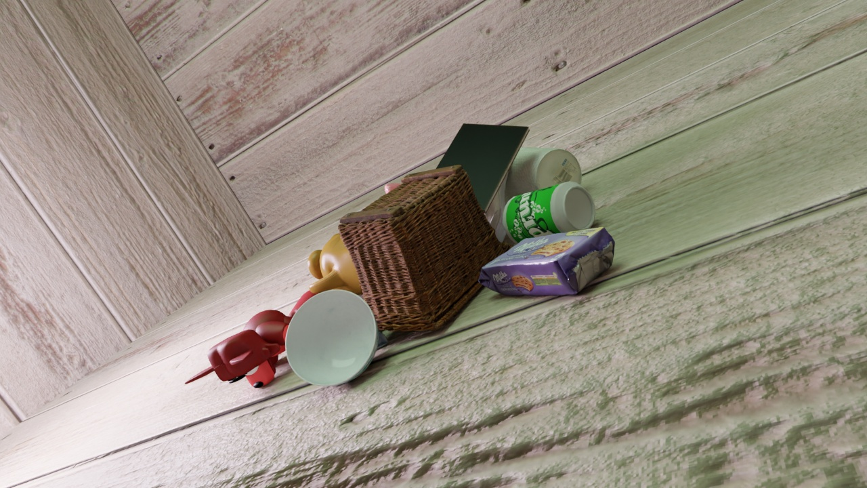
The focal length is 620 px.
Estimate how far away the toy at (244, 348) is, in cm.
112.7
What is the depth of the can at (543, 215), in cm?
99.7
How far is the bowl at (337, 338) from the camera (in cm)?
93.9
